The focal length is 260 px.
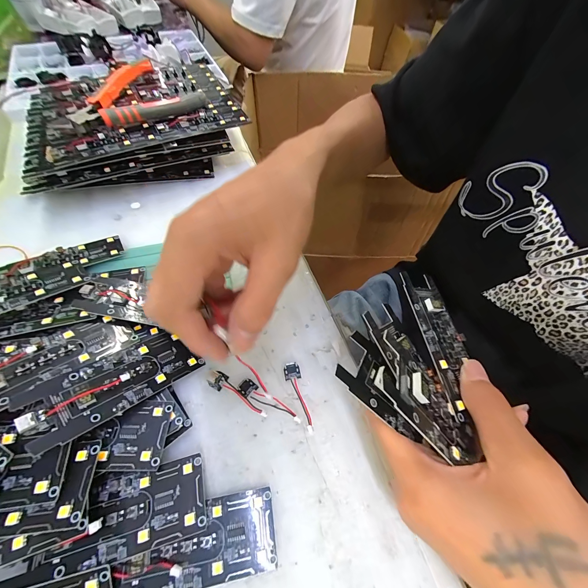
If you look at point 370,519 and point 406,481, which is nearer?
point 406,481

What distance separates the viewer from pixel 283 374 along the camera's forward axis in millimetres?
205

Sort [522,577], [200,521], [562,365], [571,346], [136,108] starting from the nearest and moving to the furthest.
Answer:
[522,577]
[200,521]
[571,346]
[562,365]
[136,108]

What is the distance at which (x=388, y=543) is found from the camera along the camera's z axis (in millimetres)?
157

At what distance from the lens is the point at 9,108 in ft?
1.239

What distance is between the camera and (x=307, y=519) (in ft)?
0.527

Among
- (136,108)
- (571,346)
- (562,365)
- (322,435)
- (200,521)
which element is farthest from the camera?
(136,108)

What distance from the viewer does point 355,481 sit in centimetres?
17.2

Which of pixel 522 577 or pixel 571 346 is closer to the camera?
pixel 522 577

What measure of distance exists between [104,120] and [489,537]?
1.429 feet

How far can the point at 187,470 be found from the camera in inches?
6.31

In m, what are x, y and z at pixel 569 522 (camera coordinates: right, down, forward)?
(0.114, 0.094, 0.109)

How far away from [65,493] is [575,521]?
0.776ft

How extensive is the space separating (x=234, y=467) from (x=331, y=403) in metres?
0.078

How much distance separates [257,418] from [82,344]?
131mm

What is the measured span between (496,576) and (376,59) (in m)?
2.564

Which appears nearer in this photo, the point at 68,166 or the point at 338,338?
the point at 338,338

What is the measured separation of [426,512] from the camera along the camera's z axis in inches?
4.69

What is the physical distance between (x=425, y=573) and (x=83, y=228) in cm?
39.9

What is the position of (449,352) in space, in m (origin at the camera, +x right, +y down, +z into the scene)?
(0.103, 0.039, 0.175)

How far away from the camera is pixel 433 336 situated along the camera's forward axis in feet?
0.574

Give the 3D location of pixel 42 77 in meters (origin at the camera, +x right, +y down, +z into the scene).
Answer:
(-0.395, -0.340, 0.414)

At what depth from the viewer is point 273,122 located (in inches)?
28.08
